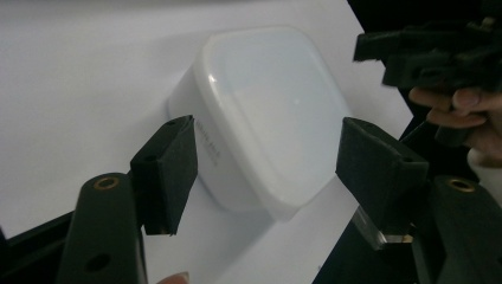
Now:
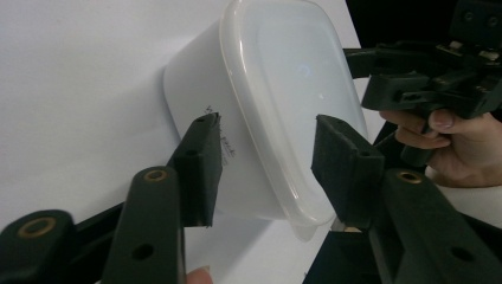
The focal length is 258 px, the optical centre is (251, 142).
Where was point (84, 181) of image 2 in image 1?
hidden
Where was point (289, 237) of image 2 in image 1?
[299, 232]
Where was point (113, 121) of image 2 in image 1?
[130, 144]
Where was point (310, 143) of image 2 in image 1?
[283, 142]
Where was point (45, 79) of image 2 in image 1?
[82, 120]
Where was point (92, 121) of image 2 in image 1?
[116, 145]
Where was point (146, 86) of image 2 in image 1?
[154, 115]
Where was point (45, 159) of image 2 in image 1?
[85, 174]
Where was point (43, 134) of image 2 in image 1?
[83, 158]
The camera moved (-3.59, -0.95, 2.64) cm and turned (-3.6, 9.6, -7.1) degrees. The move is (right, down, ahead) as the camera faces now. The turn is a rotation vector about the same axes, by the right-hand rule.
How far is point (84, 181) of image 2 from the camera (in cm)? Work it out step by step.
Match in image 1: hidden, so can't triangulate
Estimated depth ≈ 10.6 cm
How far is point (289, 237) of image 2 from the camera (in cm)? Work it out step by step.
Match in image 1: (299, 232)
Lens distortion: small
With the camera's turn undone = (299, 232) rotated by (3.6, -9.6, 7.1) degrees = (245, 216)
Parallax in x = 245 - 289 = -44 px
Pixels from centre = 245 - 251 = -6 px
Depth = (focal length × move right - pixels from centre × move ahead) / parallax = (258 × (-3.59) - (-6) × 2.64) / (-44) = (-926.22 - (-15.84)) / (-44) = -910.38 / (-44) = 20.7 cm
